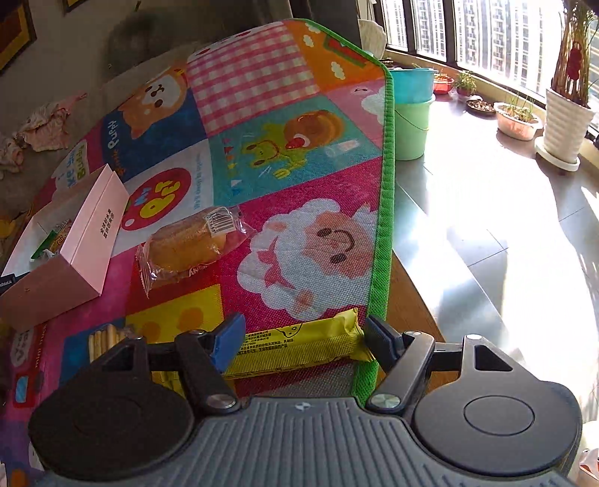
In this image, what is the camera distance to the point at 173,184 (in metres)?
0.355

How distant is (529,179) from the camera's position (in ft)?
3.293

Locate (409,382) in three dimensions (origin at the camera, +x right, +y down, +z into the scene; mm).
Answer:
(28, 34, 64)

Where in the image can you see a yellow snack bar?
(300, 347)

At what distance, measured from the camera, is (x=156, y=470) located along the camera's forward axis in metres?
0.033

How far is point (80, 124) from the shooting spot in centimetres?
79.2

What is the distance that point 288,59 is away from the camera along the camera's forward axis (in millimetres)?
392

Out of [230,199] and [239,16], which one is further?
[239,16]

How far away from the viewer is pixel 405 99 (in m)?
1.076

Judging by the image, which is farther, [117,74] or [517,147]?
[517,147]

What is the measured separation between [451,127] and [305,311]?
5.643 ft

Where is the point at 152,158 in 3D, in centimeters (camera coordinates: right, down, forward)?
(-25.0, -15.7, 39.7)

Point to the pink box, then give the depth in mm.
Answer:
(94, 232), 253 mm

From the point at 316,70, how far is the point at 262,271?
373 millimetres

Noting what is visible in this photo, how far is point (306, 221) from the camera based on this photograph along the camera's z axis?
24.6cm

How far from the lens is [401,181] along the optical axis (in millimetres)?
1140

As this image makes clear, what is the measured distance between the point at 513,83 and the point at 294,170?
2.284m

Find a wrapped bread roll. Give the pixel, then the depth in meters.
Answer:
[187,244], 0.199 meters

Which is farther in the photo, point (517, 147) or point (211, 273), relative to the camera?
point (517, 147)

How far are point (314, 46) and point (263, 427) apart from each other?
0.526m
